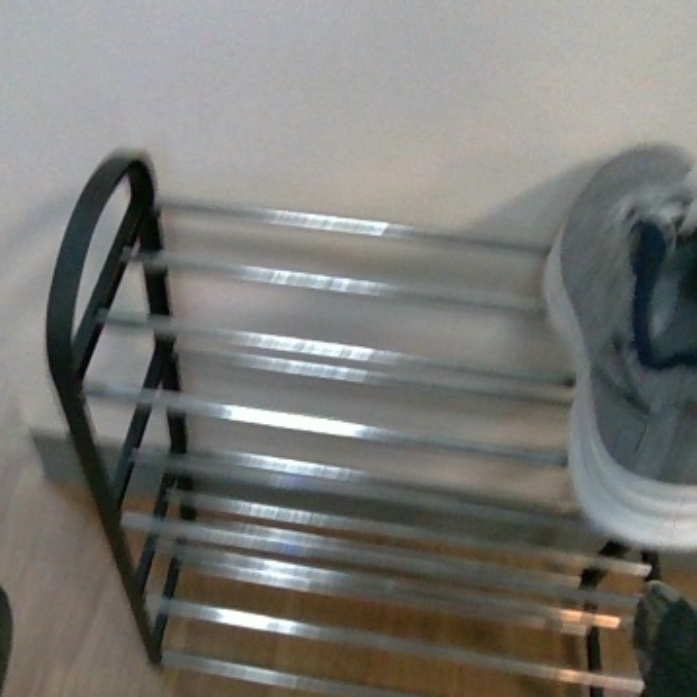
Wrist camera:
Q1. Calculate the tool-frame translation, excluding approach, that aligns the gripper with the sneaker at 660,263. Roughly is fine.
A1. Right 18 centimeters, then down 4 centimeters.

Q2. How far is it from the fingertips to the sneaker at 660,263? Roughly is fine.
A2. Approx. 32 centimeters.

